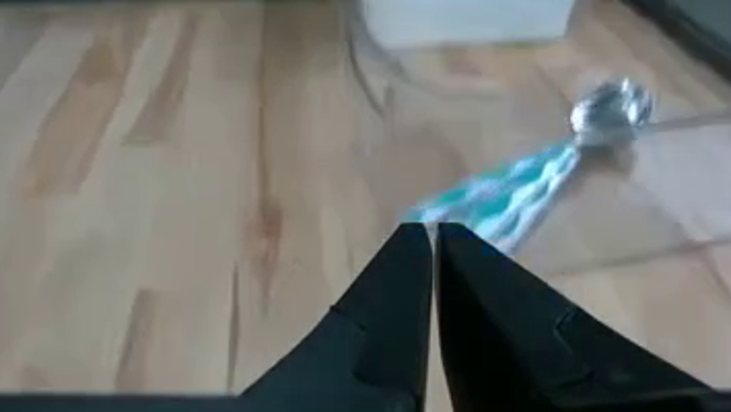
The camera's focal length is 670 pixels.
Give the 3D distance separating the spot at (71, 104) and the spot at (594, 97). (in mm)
352

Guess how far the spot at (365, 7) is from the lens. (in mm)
523

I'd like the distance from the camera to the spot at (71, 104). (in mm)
465

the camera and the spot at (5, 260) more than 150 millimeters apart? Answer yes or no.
Yes

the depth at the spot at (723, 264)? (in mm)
329

